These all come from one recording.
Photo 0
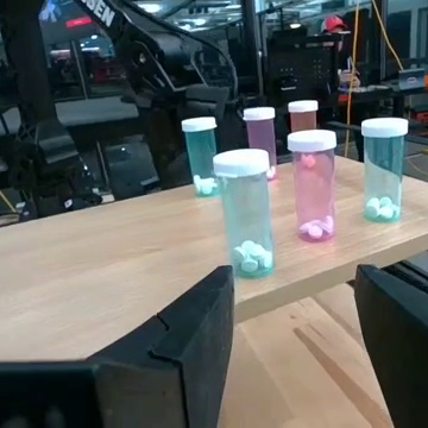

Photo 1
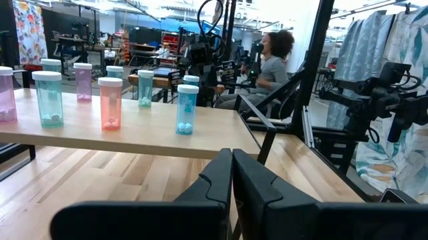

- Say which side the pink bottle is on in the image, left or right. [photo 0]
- right
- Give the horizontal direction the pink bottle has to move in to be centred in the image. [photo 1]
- right
